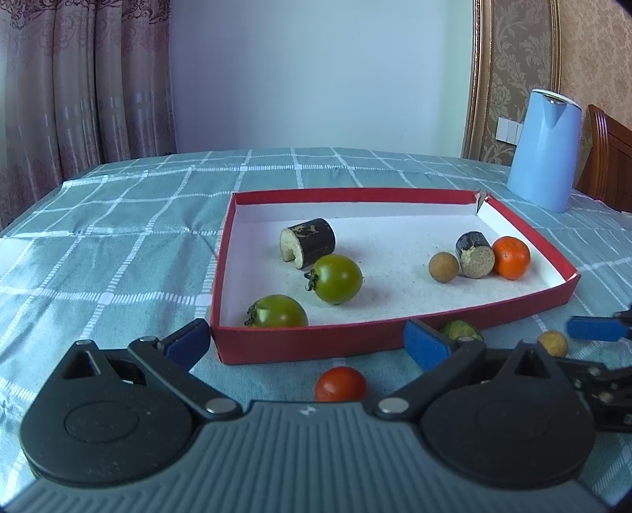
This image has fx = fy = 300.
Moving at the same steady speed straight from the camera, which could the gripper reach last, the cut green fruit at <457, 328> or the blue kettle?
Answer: The blue kettle.
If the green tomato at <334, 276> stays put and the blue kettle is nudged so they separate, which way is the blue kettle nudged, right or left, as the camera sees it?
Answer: Right.
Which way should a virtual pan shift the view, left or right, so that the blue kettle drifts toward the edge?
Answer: Left.
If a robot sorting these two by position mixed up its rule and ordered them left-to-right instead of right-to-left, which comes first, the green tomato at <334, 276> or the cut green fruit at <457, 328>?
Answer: The green tomato.
